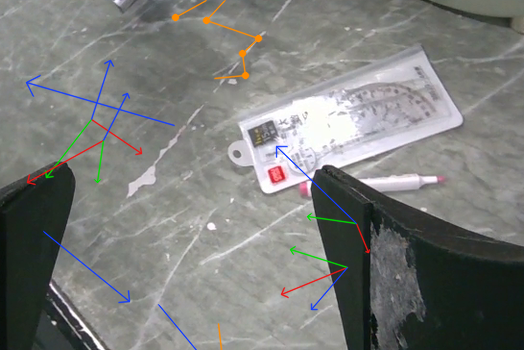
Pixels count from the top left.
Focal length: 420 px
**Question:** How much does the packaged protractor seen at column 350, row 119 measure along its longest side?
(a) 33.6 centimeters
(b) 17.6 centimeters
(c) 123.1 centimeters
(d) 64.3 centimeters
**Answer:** (b)

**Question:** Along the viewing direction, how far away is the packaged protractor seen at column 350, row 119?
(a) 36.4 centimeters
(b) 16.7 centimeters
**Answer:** (a)

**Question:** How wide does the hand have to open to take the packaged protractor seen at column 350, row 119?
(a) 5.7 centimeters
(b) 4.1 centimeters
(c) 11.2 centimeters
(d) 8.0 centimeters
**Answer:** (d)

